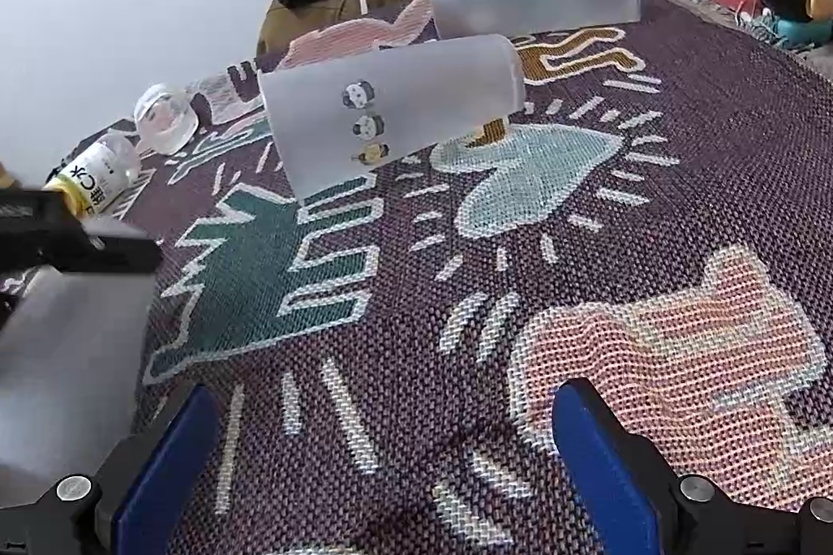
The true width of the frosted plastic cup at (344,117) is six centimetres.
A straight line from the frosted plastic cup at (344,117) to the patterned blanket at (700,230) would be nineteen centimetres long.
